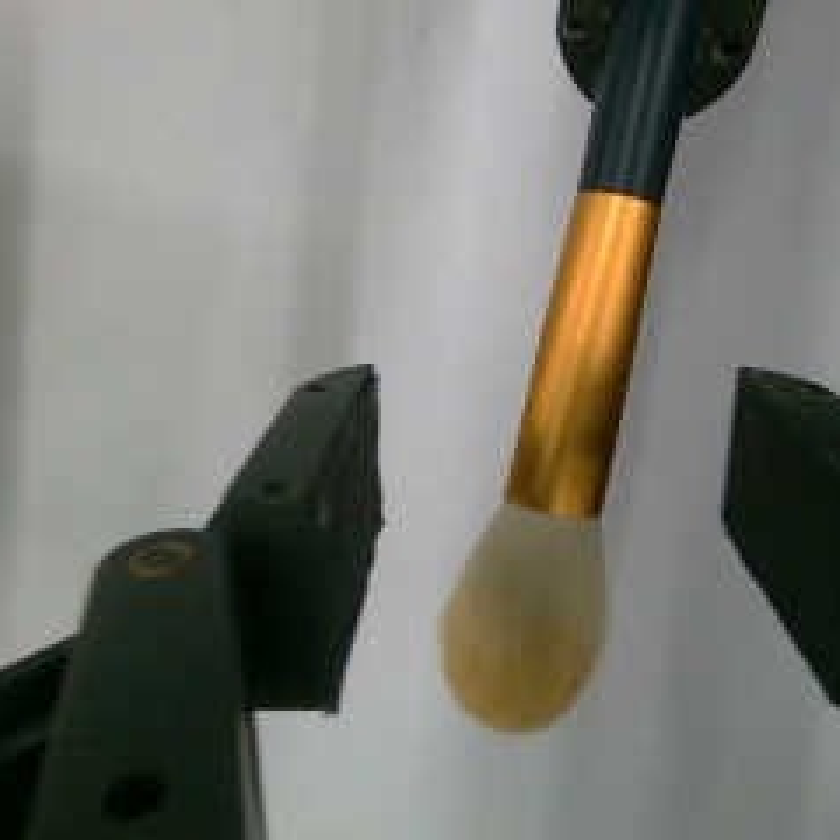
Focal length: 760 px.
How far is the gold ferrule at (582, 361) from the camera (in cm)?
10.5
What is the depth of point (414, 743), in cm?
21.5
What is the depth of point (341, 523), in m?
0.085
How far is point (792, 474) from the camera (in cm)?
9.1
